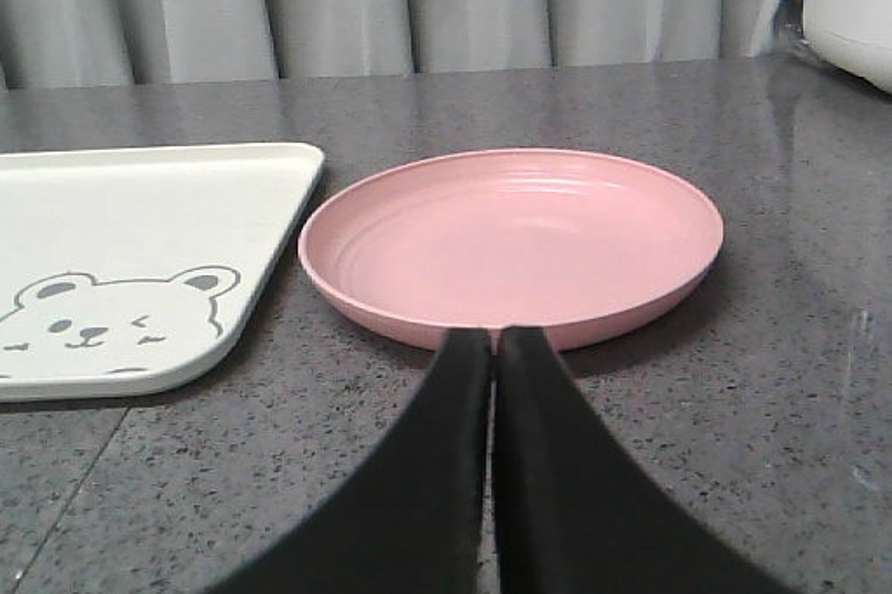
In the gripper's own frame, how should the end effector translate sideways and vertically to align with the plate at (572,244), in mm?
41 mm to the right; 116 mm down
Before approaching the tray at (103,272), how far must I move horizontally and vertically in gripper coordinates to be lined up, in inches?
7.6 in to the left; 5.1 in down
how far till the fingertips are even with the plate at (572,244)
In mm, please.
291 mm
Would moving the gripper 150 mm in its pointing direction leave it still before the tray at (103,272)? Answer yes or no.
yes
